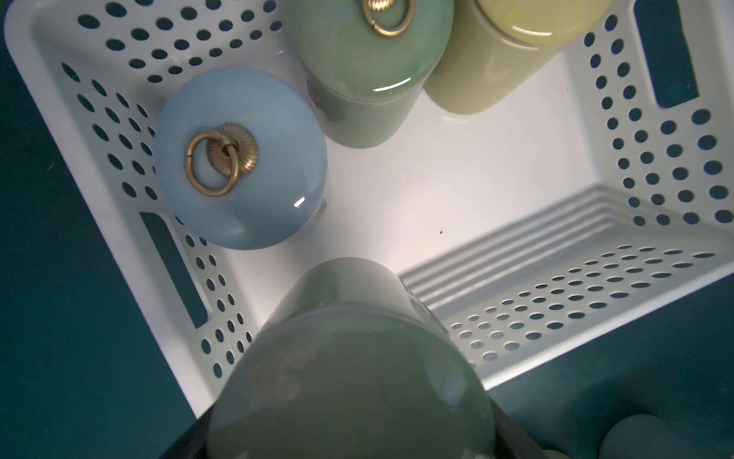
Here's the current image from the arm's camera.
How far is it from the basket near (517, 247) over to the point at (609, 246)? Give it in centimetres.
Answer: 7.3
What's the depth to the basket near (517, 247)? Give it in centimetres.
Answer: 22.6
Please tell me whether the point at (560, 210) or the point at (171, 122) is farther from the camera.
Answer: point at (560, 210)
